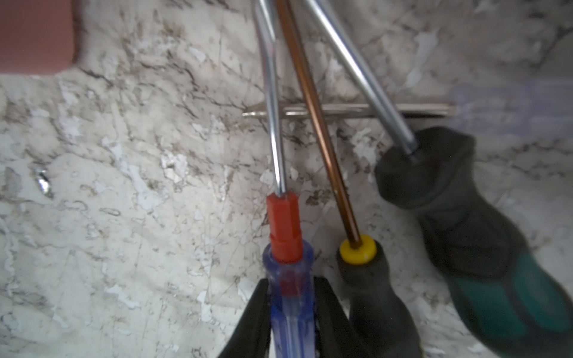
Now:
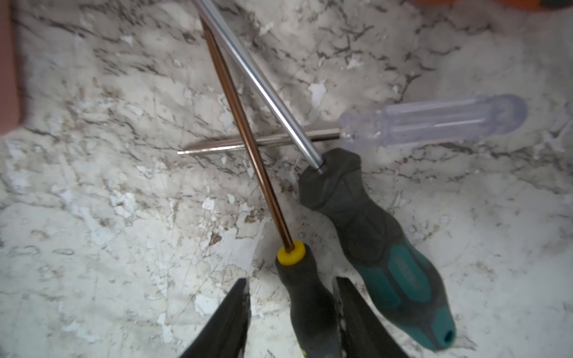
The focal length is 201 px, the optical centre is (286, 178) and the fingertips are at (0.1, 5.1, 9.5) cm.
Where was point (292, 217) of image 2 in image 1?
[362, 205]
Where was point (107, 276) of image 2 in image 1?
[151, 244]
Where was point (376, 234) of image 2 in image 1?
[499, 244]
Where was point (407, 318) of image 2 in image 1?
[535, 353]
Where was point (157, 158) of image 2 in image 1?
[216, 117]
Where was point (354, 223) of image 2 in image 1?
[465, 227]
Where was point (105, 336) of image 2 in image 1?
[144, 304]
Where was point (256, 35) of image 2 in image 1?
out of view
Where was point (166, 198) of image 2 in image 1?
[221, 165]
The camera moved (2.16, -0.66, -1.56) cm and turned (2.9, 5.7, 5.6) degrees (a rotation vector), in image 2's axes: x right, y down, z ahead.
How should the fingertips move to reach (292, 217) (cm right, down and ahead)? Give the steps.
In image 1: (362, 205)
Lens distortion: small
Without the rotation = (362, 205) rotated by (-2.9, -5.7, -5.6) degrees = (343, 208)
Parallax in x = 343 - 292 = 51 px
Pixels from centre = 343 - 286 = 57 px
Depth = (focal length * move right - pixels from centre * move ahead) / parallax = (201 * 2.16 - 57 * (-1.56)) / 51 = (434.16 - (-88.92)) / 51 = 523.08 / 51 = 10.3 cm
Right of the camera = (x - centre x) * depth / focal length = (292 - 286) * 10.3 / 201 = 0.3 cm
Down from the camera = (y - centre y) * depth / focal length = (217 - 178) * 10.3 / 201 = 2.0 cm
Offset = (right, down, depth) - fingertips = (0.3, 2.0, 10.3) - (0.1, 5.1, 9.5) = (0.2, -3.1, 0.8) cm
Between the fingers? no
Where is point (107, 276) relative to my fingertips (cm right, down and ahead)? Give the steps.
In image 1: (151, 244)
Lens distortion: small
Without the rotation = (151, 244) rotated by (-2.9, -5.7, -5.6) degrees = (125, 276)
Parallax in x = 125 - 107 = 18 px
Pixels from centre = 125 - 286 = -161 px
Depth = (focal length * move right - pixels from centre * move ahead) / parallax = (201 * 2.16 - (-161) * (-1.56)) / 18 = (434.16 - 251.16) / 18 = 183 / 18 = 10.2 cm
Right of the camera: about -9.2 cm
Down from the camera: about 4.7 cm
Offset = (right, down, depth) - fingertips = (-9.2, 4.7, 10.2) - (0.1, 5.1, 9.5) = (-9.3, -0.4, 0.7) cm
Between the fingers? no
